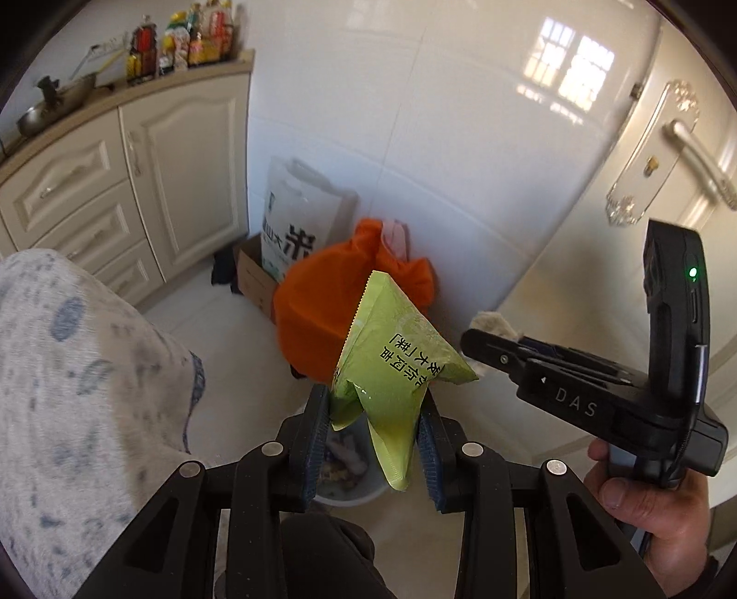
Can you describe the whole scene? A black gripper holds a crumpled lime-green wrapper above a round white container on a pale floor, while a hand on the right holds a black device. Behind them are an orange bag, a white sack and a cardboard box against a tiled wall. Cream cabinets with bottles on the counter are at the upper left, a patterned cloth is on the left, and a door with an ornate handle is on the right.
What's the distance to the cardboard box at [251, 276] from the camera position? 33.7 inches
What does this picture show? A two-jawed gripper holds a small printed packet over a container with rubbish-like items inside, in a room that looks like a kitchen.
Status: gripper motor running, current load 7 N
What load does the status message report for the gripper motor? The reported load is 7 N.
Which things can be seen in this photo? Green wrapper, gripper, handheld device, orange bag, white sack, cabinets, bottles, pan, patterned cloth, door
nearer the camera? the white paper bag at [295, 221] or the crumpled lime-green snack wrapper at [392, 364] The crumpled lime-green snack wrapper
